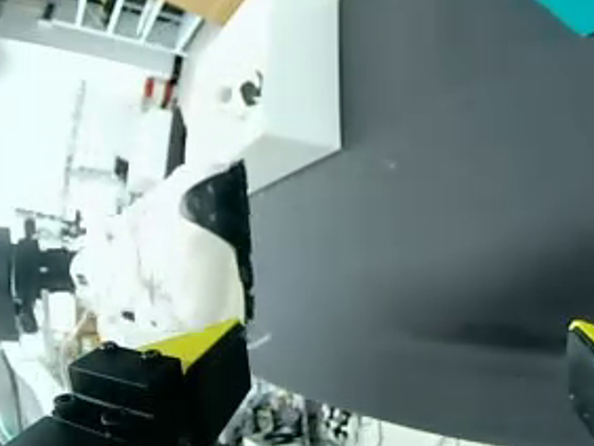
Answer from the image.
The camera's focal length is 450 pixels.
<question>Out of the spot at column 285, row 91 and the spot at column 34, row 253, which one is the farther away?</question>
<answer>the spot at column 285, row 91</answer>
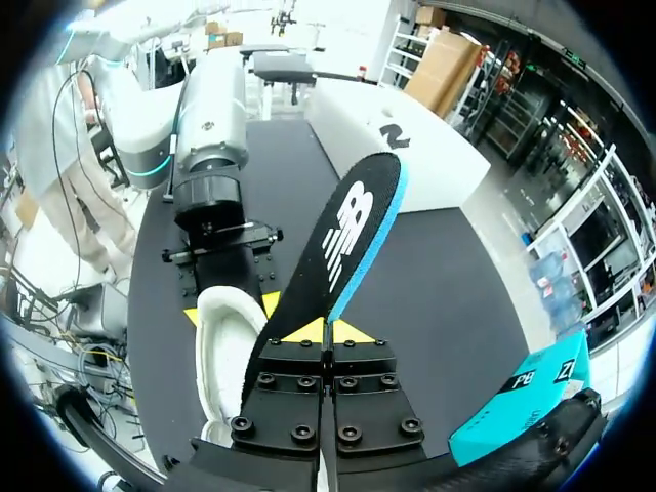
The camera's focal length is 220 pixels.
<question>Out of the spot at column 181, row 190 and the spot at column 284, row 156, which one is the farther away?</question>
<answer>the spot at column 284, row 156</answer>
